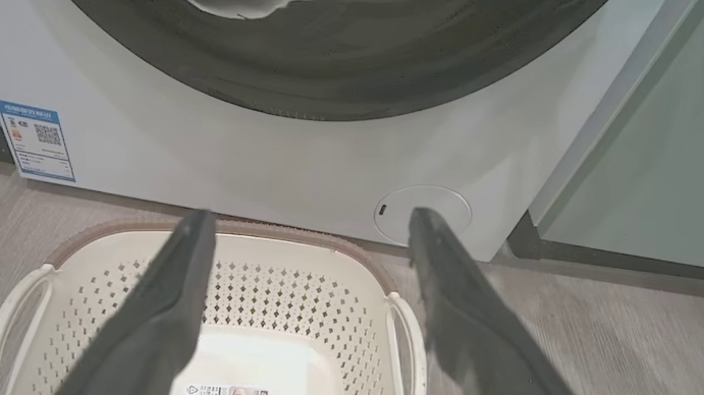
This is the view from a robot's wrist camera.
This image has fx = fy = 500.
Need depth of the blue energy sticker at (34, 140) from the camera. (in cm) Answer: 55.7 cm
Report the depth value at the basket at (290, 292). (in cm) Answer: 51.4 cm
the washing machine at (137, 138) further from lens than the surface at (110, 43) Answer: yes
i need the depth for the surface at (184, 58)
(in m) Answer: 0.424 m
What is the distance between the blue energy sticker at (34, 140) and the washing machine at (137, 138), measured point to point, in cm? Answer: 13.0 cm
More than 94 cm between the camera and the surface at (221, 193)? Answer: no
